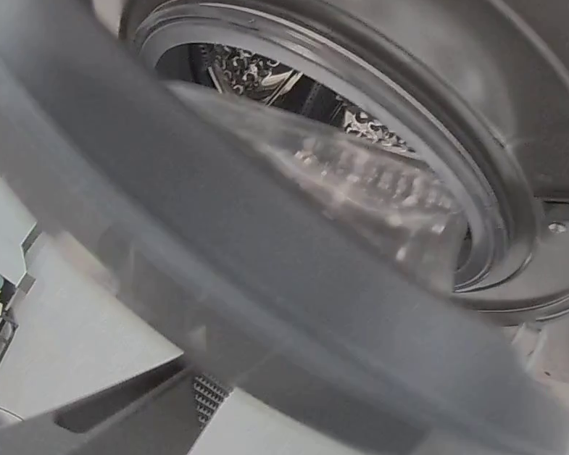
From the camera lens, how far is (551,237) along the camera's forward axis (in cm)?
16.4

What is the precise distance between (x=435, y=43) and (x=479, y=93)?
0.084 ft

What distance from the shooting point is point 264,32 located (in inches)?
6.11

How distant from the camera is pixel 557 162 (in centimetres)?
11.9

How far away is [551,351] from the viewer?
318 millimetres

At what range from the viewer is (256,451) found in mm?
747

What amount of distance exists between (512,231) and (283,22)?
0.524ft

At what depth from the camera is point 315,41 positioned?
0.474ft

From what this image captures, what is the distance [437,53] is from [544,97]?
0.133 ft

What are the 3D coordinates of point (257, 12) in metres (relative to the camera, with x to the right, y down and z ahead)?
(-0.016, -0.089, 0.148)

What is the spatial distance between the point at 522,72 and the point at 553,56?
1.3 cm

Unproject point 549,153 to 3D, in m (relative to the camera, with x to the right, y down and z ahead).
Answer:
(0.099, -0.026, 0.118)

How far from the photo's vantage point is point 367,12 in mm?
115

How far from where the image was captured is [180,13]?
0.582ft

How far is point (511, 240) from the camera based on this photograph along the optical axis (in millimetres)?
190

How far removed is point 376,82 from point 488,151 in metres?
0.057

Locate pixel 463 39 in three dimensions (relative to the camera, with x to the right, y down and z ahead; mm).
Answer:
(54, -59, 99)
